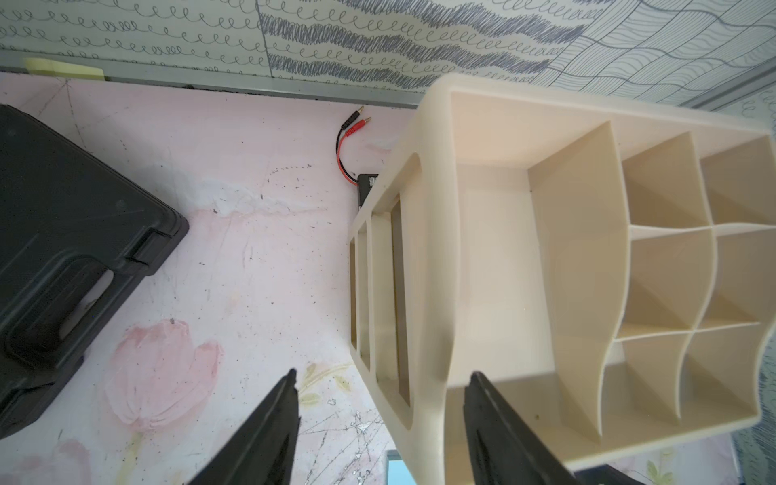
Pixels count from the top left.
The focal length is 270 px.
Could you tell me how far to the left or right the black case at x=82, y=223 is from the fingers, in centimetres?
left 28.0
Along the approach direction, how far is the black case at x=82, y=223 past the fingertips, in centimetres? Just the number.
16.9
